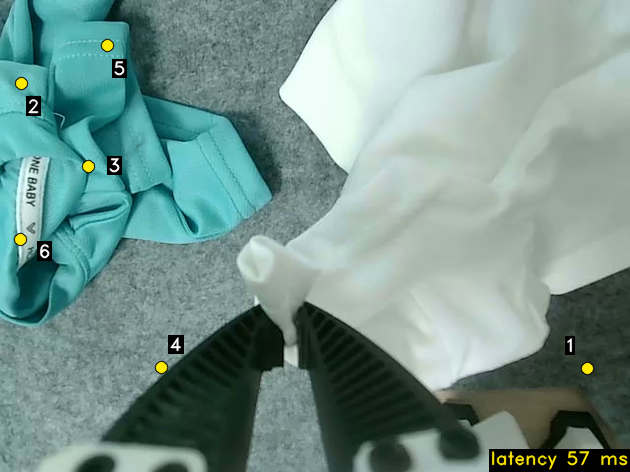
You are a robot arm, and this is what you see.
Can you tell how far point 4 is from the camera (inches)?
Approx. 9.7 inches.

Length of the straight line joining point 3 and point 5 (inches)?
Approx. 2.1 inches.

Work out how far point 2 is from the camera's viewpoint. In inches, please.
Approx. 7.2 inches.

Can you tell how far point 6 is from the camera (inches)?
Approx. 7.6 inches.

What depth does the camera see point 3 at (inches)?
Approx. 7.6 inches.

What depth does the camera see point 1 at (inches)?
Approx. 8.2 inches.

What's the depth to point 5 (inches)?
Approx. 7.7 inches.

